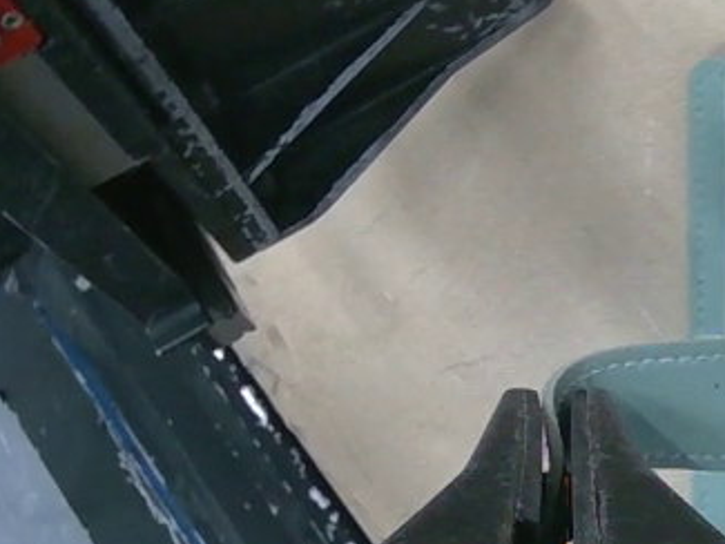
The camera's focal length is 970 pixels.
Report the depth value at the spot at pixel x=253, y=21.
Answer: 16.7 cm.
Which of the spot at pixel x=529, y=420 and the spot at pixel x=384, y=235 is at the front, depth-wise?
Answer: The spot at pixel x=529, y=420.
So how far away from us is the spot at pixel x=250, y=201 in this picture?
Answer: 18.0 cm.
